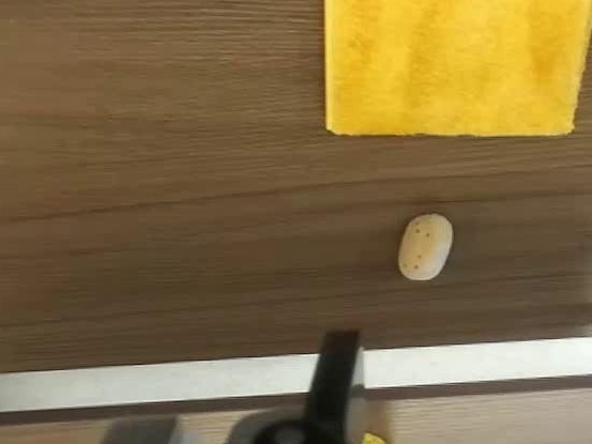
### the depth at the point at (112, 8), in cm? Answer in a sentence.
Looking through the camera, the point at (112, 8) is about 58.2 cm away.

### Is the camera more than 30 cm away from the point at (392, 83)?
yes

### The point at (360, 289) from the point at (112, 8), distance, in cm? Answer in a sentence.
Measured in 3D, the distance from the point at (360, 289) to the point at (112, 8) is 28.0 cm.

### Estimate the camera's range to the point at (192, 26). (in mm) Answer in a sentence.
Measured from the camera, the point at (192, 26) is 582 mm away.

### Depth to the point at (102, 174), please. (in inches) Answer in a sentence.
From the viewpoint of this photo, the point at (102, 174) is 25.3 in away.

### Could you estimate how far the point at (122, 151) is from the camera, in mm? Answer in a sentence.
The distance from the camera to the point at (122, 151) is 632 mm.

